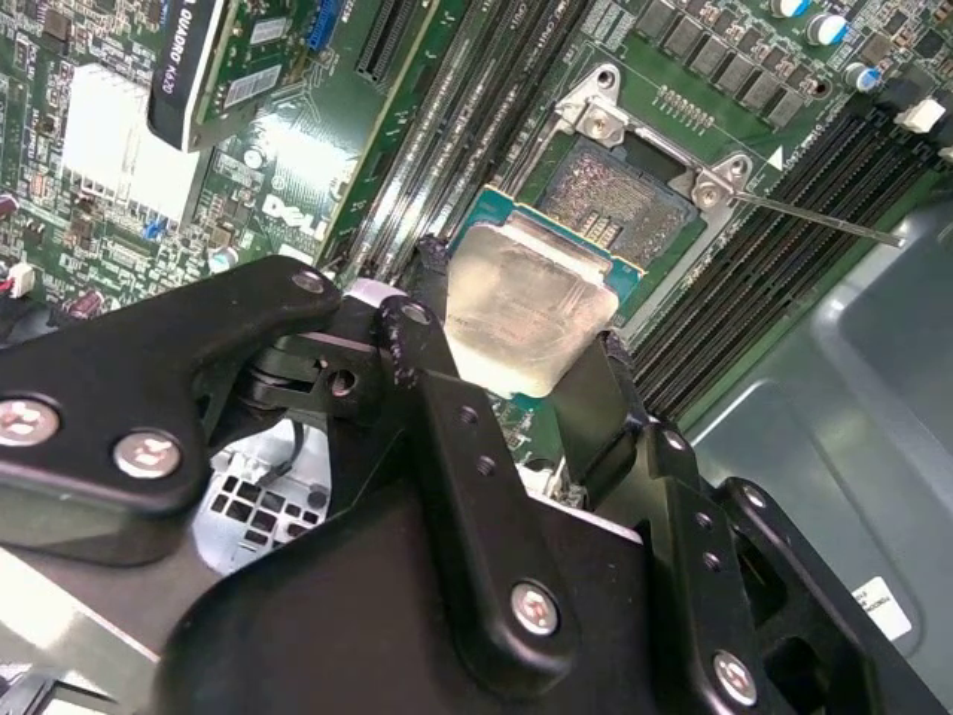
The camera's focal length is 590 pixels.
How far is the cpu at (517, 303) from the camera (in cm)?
15.0
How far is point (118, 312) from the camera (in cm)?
7.5
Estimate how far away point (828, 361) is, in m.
0.215
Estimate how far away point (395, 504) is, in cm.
7.4
